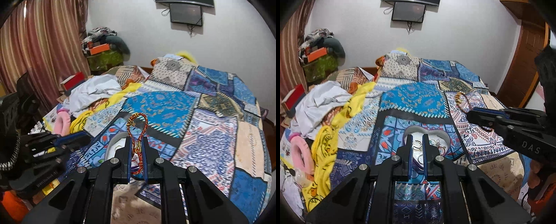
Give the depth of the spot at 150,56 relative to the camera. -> 1437 millimeters
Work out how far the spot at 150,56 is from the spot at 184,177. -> 1664 millimeters
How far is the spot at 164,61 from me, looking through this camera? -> 590 millimeters
